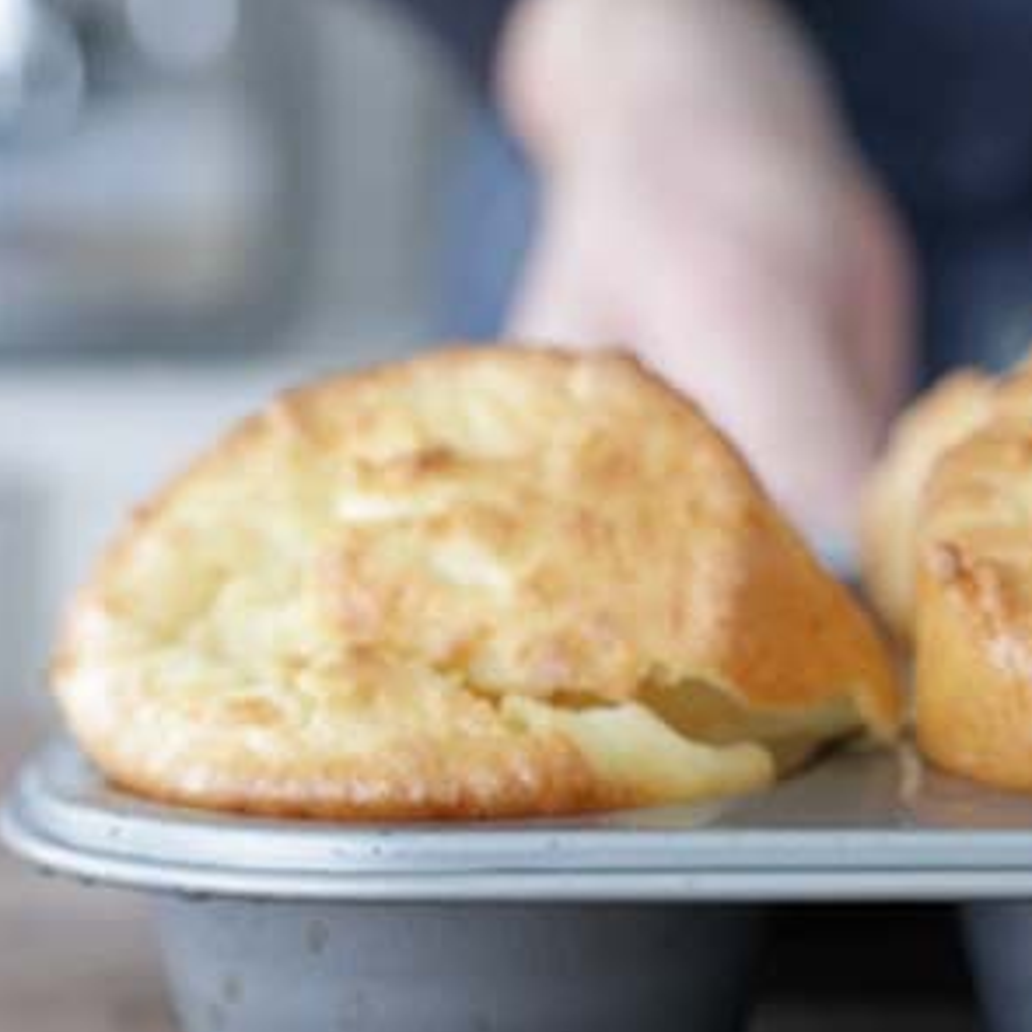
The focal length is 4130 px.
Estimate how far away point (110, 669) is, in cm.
43.6
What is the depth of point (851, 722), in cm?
44.7
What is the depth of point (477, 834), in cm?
40.0
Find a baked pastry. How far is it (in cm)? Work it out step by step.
Location: (467, 606)
Edges: (68, 620), (844, 592)
Size in pixels = sqrt((844 - 68)^2 + (620 - 592)^2) = 777 px
Actual size ≈ 8.1 cm
Depth = focal length * actual size / size in pixels = 4130 * 8.1 / 777 = 43.1 cm
